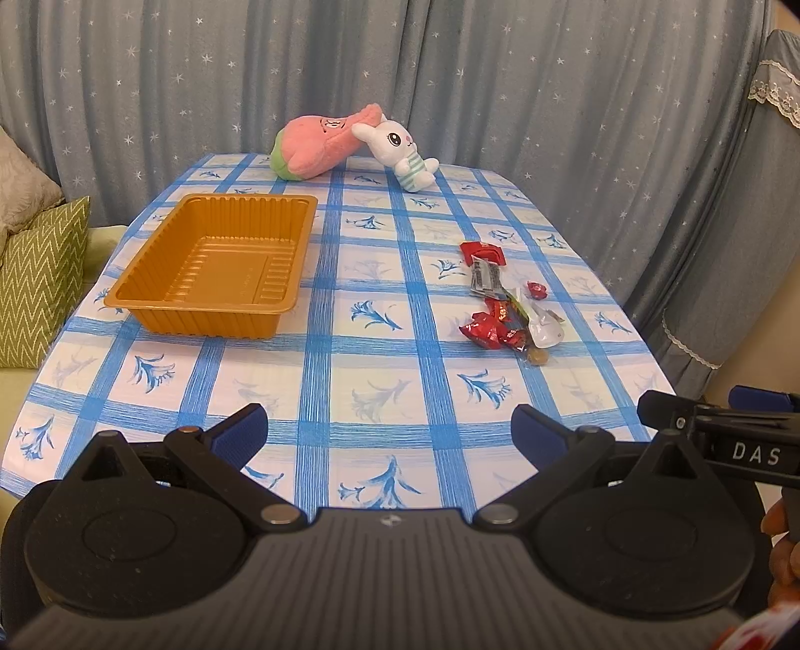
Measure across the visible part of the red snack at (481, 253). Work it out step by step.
Real size: about 6.4 cm
Edge pixels: (462, 253), (503, 253)
Apparent size = 503 - 462 = 41 px
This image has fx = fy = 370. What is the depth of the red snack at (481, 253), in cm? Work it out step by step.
Distance from the camera = focal length * real size / apparent size = 370 * 6.4 / 41 = 57.8 cm
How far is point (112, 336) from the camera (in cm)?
34.6
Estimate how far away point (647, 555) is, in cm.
4.0
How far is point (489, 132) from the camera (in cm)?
92.3
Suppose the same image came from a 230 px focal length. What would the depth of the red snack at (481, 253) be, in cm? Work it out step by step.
Distance from the camera = focal length * real size / apparent size = 230 * 6.4 / 41 = 35.9 cm
